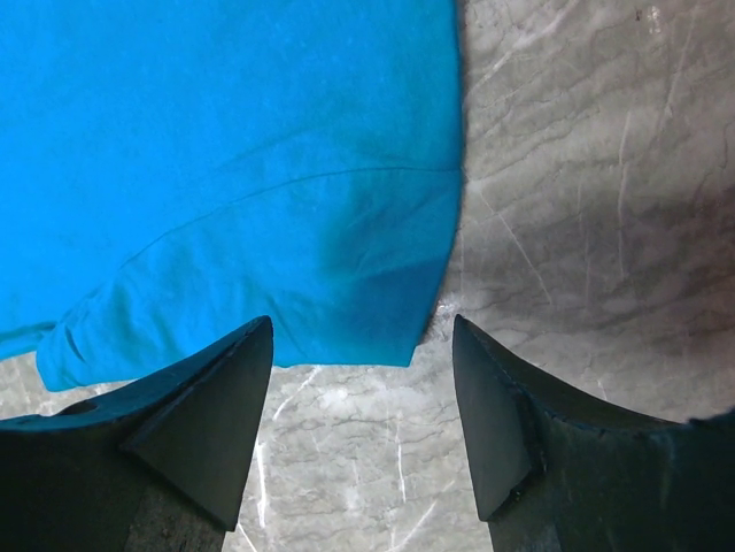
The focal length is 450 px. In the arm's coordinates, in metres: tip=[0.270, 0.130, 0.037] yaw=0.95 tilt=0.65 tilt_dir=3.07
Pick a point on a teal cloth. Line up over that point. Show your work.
Teal cloth: at (223, 163)
Where the gripper would land: (386, 303)
Offset right in the image ≈ -0.068 m
Offset up in the image ≈ 0.049 m
Image right, in the arm's axes = (cos(yaw), sin(yaw)) = (cos(0.95), sin(0.95)) = (0.582, 0.813)
Image up, in the arm's axes = (-sin(yaw), cos(yaw)) = (-0.813, 0.582)
Move = offset right × image right + offset up × image up = -0.068 × (0.582, 0.813) + 0.049 × (-0.813, 0.582) = (-0.079, -0.027) m
Target = tip + move = (0.270, 0.130) + (-0.079, -0.027) = (0.191, 0.103) m
Distance to move = √((-0.079)² + (-0.027)²) = 0.083 m
Lined up already (within 0.02 m)? 0.083 ≥ 0.02, so no
